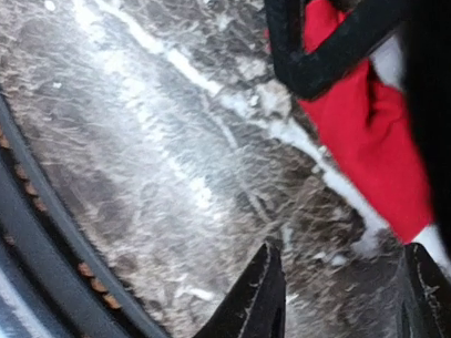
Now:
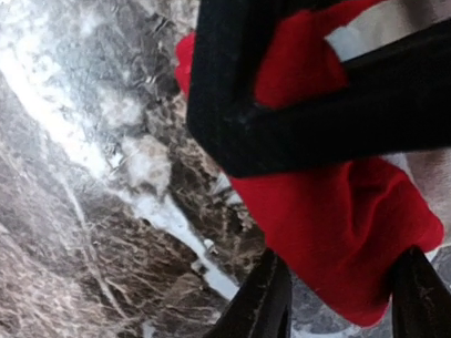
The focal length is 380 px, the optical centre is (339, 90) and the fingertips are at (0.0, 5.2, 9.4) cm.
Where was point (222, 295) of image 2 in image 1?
[338, 193]
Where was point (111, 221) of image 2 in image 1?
[254, 143]
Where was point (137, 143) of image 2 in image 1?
[266, 86]
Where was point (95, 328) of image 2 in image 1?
[246, 237]
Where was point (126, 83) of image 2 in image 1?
[253, 51]
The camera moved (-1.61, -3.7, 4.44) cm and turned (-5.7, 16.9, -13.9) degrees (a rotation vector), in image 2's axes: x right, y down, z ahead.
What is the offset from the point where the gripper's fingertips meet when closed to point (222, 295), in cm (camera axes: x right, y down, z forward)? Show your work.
In image 1: (338, 193)
Lens distortion: too large to triangulate
Depth by eye ≈ 8.9 cm
Right of the camera ≈ -3.2 cm
Down from the camera ≈ 5.5 cm
Offset = (right, down, depth) - fingertips = (-3.2, 5.5, 8.9) - (0.0, 5.2, 9.4) = (-3.2, 0.3, -0.5) cm
Between the fingers? maybe
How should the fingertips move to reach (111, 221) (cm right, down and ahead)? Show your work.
In image 1: (254, 143)
Lens distortion: too large to triangulate
Depth by eye ≈ 7.5 cm
Right of the camera ≈ -5.4 cm
Down from the camera ≈ 3.1 cm
Offset = (right, down, depth) - fingertips = (-5.4, 3.1, 7.5) - (0.0, 5.2, 9.4) = (-5.4, -2.1, -1.9) cm
Between the fingers? no
